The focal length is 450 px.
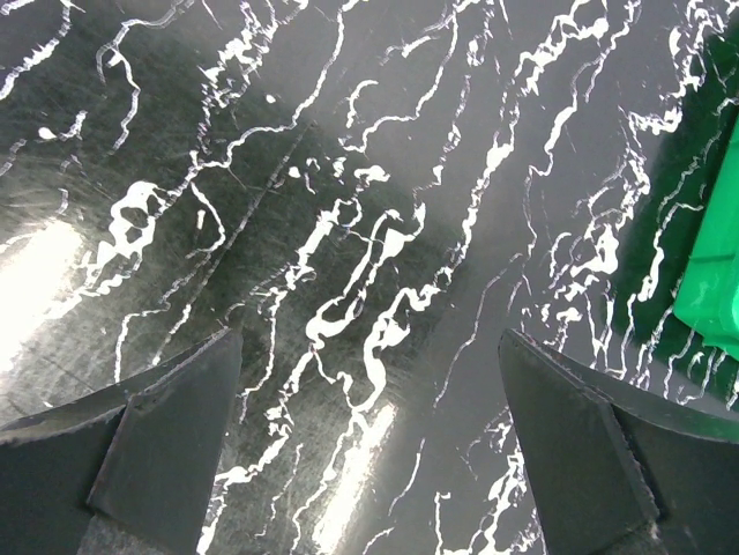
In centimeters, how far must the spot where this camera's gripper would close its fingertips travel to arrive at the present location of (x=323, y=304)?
14.6

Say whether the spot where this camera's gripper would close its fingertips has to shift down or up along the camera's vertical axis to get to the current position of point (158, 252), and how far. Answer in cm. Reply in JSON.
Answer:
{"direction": "up", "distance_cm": 3.7}

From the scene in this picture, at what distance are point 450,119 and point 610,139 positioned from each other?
152 mm

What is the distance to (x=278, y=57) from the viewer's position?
0.290 metres

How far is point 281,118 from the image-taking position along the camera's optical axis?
289 millimetres

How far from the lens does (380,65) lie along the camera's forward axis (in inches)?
12.34

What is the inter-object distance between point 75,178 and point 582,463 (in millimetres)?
278

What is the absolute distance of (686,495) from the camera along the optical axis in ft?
0.203

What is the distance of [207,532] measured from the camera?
262 millimetres

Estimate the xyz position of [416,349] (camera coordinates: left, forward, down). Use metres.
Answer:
(-0.029, 0.311, 0.046)

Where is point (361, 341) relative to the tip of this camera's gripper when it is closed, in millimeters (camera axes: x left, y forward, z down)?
(6, 150, 20)

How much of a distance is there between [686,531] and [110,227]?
28.0 cm

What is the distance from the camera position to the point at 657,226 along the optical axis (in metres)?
0.392

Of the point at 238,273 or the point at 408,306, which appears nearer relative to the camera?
the point at 238,273

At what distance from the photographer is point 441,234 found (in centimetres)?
32.2

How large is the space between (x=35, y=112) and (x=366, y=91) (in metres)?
0.195

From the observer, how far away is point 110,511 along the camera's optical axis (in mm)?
77

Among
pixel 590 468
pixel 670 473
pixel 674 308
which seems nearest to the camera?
pixel 670 473

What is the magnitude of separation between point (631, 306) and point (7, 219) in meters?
0.437

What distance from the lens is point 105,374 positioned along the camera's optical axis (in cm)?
24.9

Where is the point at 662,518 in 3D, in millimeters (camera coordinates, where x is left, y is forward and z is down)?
(-44, 68, 36)

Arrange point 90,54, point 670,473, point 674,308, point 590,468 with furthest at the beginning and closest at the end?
1. point 674,308
2. point 90,54
3. point 590,468
4. point 670,473

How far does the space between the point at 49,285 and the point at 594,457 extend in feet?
0.888

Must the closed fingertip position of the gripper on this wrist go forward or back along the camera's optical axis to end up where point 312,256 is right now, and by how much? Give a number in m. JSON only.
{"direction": "forward", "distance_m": 0.142}

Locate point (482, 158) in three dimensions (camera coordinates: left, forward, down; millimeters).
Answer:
(-81, 337, -92)

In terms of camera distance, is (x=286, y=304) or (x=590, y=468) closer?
(x=590, y=468)

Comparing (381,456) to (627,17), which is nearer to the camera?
(381,456)
